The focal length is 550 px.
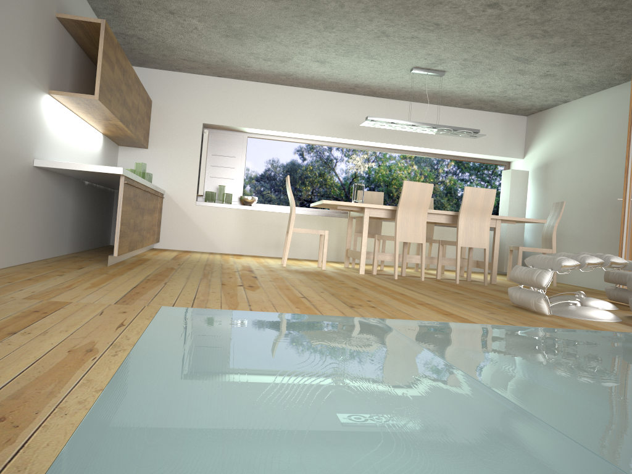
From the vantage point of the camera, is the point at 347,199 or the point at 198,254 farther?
the point at 347,199

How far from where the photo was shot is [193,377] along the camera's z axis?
60.6 inches

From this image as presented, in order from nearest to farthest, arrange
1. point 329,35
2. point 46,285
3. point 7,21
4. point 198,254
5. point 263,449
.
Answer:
1. point 263,449
2. point 46,285
3. point 7,21
4. point 329,35
5. point 198,254

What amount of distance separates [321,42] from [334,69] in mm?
967

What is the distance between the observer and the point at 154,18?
557 centimetres

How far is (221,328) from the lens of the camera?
227 cm

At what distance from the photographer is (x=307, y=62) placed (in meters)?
6.61

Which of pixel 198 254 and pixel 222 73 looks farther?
pixel 222 73

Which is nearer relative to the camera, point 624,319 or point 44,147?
point 624,319

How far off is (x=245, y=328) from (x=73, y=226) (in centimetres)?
381

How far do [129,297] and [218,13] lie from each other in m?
3.41

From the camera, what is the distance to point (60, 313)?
7.55ft

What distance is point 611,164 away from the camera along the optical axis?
651 cm

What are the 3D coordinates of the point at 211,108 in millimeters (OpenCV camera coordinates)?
(-1460, -1567, 7635)

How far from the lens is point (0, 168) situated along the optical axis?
3.58 metres

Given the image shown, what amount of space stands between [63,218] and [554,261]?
4.22 m

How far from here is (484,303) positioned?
4.05 meters

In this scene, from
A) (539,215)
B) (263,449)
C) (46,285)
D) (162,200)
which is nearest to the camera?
(263,449)

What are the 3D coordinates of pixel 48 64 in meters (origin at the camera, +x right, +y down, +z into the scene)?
(-2.11, -1.23, 4.32)

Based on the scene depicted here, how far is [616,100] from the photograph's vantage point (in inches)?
257

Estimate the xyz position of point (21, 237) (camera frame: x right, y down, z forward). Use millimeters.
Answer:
(-2183, 128, 4053)

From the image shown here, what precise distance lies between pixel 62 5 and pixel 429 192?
380 cm

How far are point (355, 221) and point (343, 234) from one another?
264 mm
